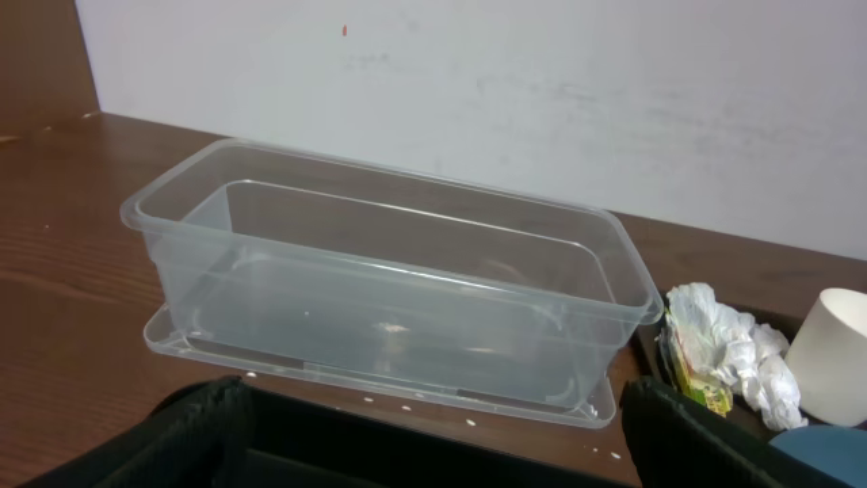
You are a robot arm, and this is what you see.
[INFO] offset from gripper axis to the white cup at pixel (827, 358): right by 28.0 cm; down by 13.7 cm
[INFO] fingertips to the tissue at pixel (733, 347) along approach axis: 20.1 cm
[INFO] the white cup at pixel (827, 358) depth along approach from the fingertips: 17.4 cm
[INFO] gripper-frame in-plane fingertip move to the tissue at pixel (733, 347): right by 23.3 cm; down by 15.0 cm
